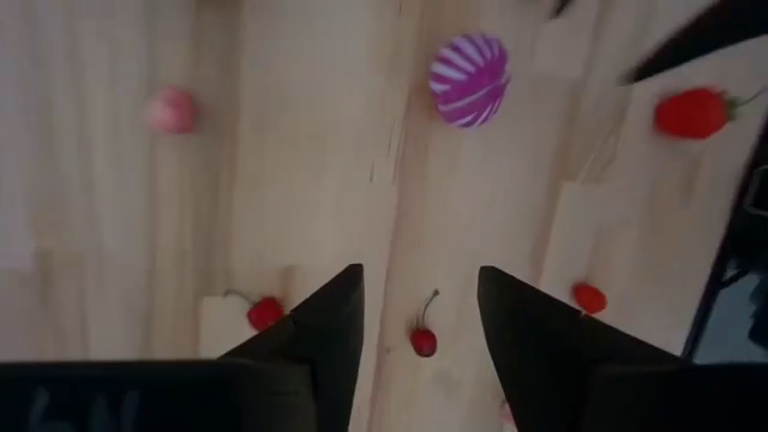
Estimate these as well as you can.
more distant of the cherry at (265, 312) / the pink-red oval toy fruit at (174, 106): The cherry
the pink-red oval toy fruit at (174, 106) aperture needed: 28 mm
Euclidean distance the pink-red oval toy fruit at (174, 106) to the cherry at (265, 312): 149 mm
